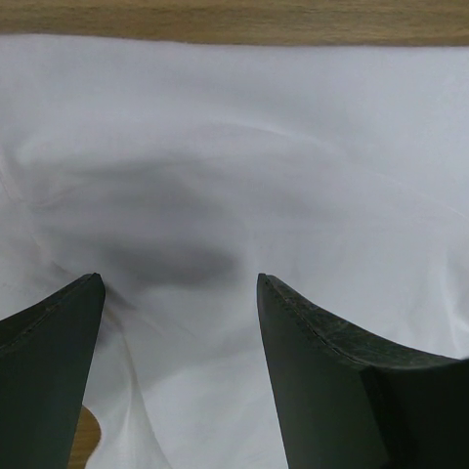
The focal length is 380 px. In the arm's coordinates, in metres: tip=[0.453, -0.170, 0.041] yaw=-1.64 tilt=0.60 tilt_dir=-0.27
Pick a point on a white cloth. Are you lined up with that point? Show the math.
White cloth: at (179, 171)
Going straight down, the gripper lands at: (175, 264)
Gap right in the picture ≈ 0.002 m
Gap up in the picture ≈ 0.041 m
Picture right, in the arm's axes = (cos(yaw), sin(yaw)) = (cos(-1.64), sin(-1.64)) = (-0.069, -0.998)
Picture up, in the arm's axes = (-sin(yaw), cos(yaw)) = (0.998, -0.069)
Move = gap right × picture right + gap up × picture up = 0.002 × (-0.069, -0.998) + 0.041 × (0.998, -0.069) = (0.041, -0.005) m
New position = tip + move = (0.453, -0.170) + (0.041, -0.005) = (0.494, -0.175) m
Distance to move = √(0.041² + (-0.005)²) = 0.041 m
Lined up (within 0.02 m)? 0.041 ≥ 0.02, so no
